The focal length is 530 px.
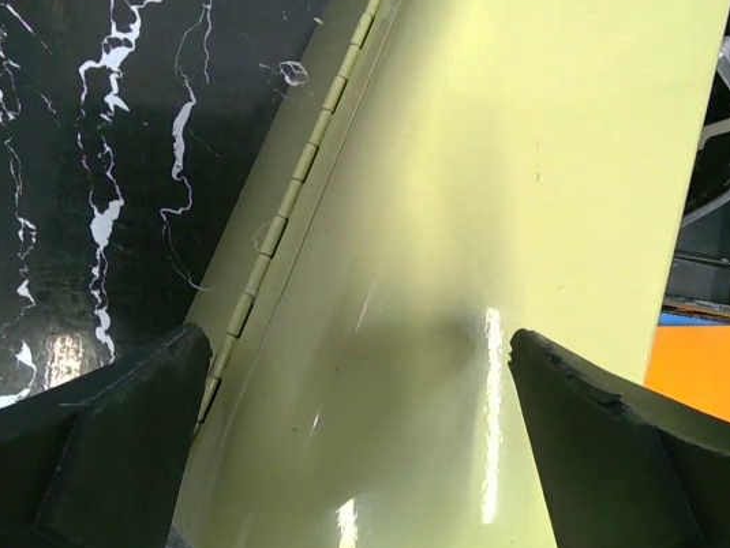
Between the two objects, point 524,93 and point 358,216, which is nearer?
point 358,216

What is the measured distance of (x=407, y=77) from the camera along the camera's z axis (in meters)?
0.151

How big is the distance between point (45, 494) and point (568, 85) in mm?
179

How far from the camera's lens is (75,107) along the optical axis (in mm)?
294

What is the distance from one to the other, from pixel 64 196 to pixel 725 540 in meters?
0.316

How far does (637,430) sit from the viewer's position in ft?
0.266

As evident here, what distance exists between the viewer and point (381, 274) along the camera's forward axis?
0.466 ft

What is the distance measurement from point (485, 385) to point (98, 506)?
0.106 metres

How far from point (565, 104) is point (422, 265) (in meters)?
0.080

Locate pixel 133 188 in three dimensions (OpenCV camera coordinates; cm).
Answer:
(-13.3, -4.9, 30.4)

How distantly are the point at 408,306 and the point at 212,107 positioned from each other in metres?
0.234

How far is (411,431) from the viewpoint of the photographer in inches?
5.72

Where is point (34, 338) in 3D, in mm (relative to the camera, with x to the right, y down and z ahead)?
(-174, 34, 281)

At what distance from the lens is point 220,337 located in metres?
0.148

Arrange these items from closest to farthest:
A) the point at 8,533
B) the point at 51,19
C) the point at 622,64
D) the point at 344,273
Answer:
the point at 8,533 → the point at 344,273 → the point at 622,64 → the point at 51,19

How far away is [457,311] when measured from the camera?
0.503ft

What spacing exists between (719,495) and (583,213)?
133 millimetres

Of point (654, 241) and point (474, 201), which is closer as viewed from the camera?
point (474, 201)

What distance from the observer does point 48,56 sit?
0.290m

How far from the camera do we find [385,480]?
0.464ft

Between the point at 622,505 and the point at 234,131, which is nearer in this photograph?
the point at 622,505

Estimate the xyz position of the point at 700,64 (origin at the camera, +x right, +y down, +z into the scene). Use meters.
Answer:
(0.143, -0.089, 0.221)

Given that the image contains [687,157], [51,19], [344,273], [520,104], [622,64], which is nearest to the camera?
[344,273]
